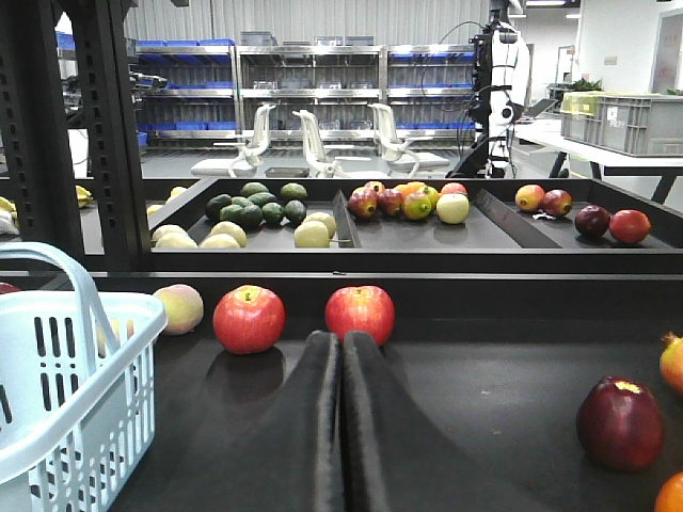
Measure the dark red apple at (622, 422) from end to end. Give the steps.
True size ≈ 8.5 cm
Endpoints: (607, 467), (636, 382)
Apparent size = √((636 − 607)² + (467 − 382)²) = 90 px
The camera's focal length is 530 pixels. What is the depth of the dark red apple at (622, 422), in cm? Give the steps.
Depth = focal length × true size / apparent size = 530 × 8.5 / 90 = 50.1 cm
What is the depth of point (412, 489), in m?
0.062
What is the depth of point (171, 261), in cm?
94.9
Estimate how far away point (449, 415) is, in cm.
60.9
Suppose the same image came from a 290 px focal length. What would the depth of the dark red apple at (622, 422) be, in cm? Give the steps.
Depth = focal length × true size / apparent size = 290 × 8.5 / 90 = 27.4 cm
